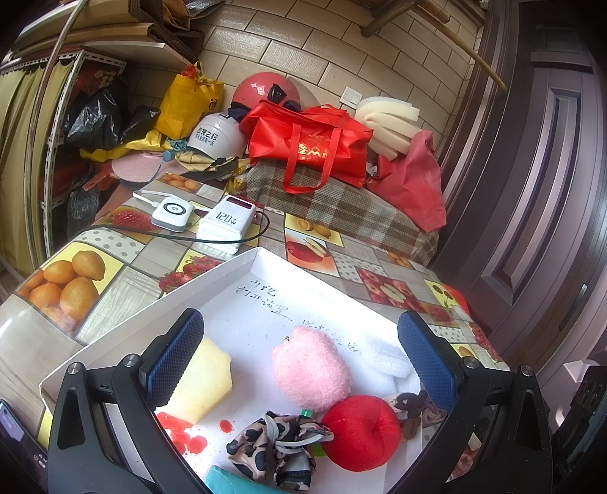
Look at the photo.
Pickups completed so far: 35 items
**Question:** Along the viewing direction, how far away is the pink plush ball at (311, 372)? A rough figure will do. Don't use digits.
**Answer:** Sixteen centimetres

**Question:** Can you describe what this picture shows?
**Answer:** A gripper reaches over a shallow white tray of soft items on a fruit-patterned tablecloth, with bags and helmets piled against a tiled wall behind.

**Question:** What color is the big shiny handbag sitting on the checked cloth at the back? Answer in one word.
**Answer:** Red

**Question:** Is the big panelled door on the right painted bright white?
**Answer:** No, the door is a dark purplish brown.

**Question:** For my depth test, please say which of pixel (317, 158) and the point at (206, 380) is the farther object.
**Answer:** Pixel (317, 158)

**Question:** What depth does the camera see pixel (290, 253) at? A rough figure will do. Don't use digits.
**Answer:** Forty-two centimetres

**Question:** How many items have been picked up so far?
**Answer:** 35 items

